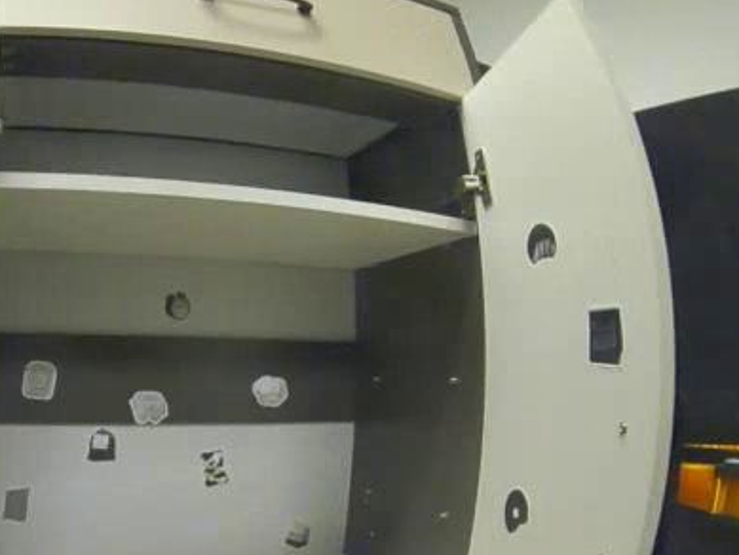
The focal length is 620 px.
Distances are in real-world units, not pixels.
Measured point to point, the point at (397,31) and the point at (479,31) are 1.720 metres apart.
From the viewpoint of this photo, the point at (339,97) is 0.641 metres away.
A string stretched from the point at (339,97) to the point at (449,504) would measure 0.490 metres.
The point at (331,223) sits 0.600 metres from the camera.
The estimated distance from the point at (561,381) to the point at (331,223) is 0.271 metres.
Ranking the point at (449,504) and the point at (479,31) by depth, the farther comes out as the point at (479,31).
